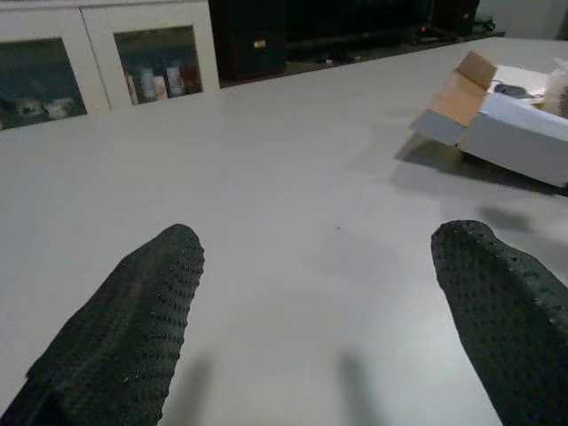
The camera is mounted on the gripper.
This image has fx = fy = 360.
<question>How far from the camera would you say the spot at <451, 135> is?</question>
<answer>~32.9 centimetres</answer>
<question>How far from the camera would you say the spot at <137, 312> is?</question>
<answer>~6.4 centimetres</answer>
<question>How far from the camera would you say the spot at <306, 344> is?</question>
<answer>~18.7 centimetres</answer>
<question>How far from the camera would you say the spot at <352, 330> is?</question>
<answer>~19.4 centimetres</answer>
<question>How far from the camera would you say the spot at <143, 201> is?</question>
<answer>~32.4 centimetres</answer>
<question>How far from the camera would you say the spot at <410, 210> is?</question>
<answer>~29.6 centimetres</answer>
